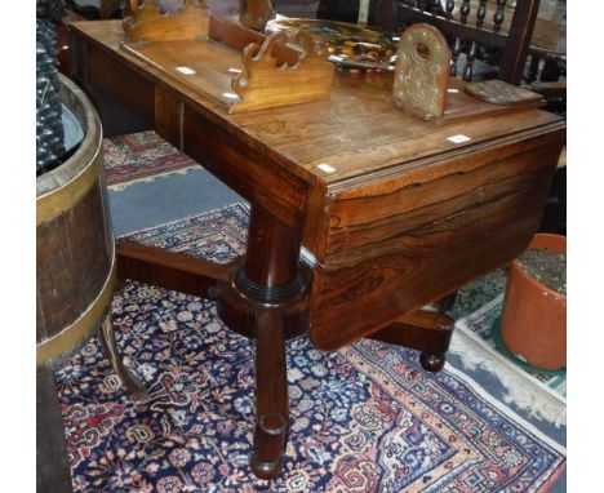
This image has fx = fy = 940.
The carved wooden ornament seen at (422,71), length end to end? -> Approx. 0.15 meters
